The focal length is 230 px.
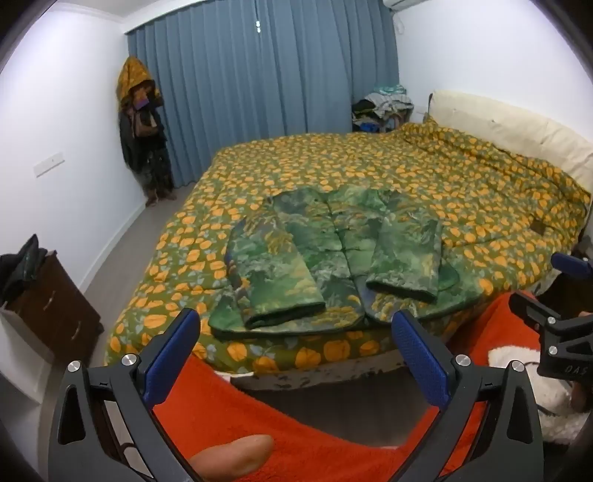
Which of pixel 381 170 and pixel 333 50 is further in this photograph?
pixel 333 50

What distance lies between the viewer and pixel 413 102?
6.802ft

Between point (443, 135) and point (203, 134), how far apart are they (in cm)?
247.0

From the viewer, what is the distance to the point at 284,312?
0.377 m

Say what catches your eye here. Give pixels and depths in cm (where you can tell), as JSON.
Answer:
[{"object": "green patterned padded jacket", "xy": [326, 256], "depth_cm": 52.5}, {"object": "bed", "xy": [426, 178], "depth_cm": 98.3}, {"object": "cream headboard", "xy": [511, 130]}, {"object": "dark dresser", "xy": [48, 308]}]

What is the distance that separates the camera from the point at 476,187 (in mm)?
868

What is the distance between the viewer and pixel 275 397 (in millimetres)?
714

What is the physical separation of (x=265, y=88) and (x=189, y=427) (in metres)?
2.789

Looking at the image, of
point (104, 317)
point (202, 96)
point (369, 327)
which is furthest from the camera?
point (202, 96)

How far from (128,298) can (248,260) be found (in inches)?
49.25

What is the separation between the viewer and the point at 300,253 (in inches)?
21.72

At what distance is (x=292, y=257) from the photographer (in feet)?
1.641

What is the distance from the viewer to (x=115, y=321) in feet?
3.413

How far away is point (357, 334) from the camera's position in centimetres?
37.3

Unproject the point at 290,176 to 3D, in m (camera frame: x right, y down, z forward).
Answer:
(-0.019, -0.336, 1.075)

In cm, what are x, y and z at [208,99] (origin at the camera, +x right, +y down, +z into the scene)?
(-97.9, -167.1, 210.8)

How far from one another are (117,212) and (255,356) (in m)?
2.346

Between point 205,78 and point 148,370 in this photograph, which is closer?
point 148,370
